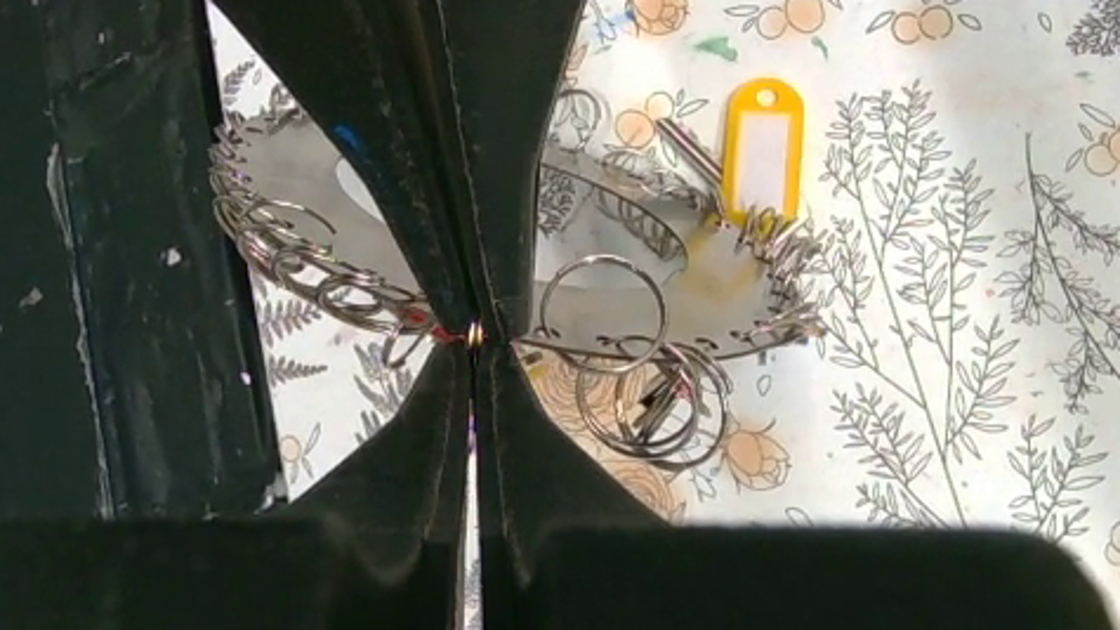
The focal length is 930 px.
Prompt: With the gripper opened to 0.01 m, will the yellow-tagged key fit between the fingers?
A: No B: Yes
Response: A: No

Prompt: I'd like the real length of the yellow-tagged key, please.
A: 0.040 m B: 0.072 m C: 0.022 m
Response: A: 0.040 m

Prompt: Estimate the camera's range to the yellow-tagged key.
A: 0.164 m B: 0.278 m
Response: B: 0.278 m

